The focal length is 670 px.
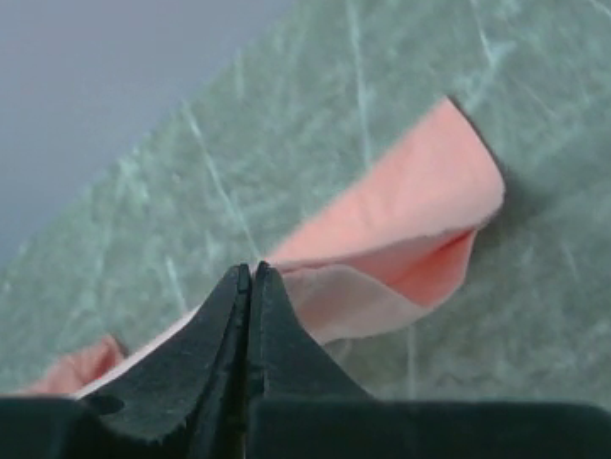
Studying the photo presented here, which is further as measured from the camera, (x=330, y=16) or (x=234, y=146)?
(x=234, y=146)

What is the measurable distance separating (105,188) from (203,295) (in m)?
0.241

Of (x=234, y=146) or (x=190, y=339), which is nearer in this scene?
(x=190, y=339)

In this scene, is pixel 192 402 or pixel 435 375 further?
pixel 435 375

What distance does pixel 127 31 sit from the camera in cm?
64.4

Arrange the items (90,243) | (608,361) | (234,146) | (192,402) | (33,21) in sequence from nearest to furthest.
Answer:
(192,402)
(608,361)
(33,21)
(234,146)
(90,243)

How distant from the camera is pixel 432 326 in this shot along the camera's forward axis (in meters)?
0.497

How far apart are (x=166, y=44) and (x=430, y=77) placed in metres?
0.286

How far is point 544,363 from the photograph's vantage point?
44.2cm

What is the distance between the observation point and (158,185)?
74.4 centimetres

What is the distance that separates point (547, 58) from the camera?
0.483m

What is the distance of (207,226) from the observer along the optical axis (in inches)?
26.72

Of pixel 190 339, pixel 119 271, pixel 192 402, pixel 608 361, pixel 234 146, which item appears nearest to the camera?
pixel 192 402

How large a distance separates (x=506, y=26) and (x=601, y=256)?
0.193m

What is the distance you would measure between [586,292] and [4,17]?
53.8 centimetres

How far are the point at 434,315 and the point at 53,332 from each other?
522 mm

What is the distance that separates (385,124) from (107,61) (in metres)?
0.305

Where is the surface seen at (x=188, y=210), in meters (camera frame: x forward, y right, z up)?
(0.701, -0.125, 0.020)

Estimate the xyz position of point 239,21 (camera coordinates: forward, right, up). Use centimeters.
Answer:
(67.1, -6.8, 21.4)

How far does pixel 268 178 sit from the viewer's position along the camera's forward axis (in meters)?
0.636

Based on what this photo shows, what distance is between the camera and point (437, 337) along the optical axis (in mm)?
493

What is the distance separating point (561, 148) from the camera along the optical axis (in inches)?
18.28

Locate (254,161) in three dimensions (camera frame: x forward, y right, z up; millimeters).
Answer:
(654, -51, 67)
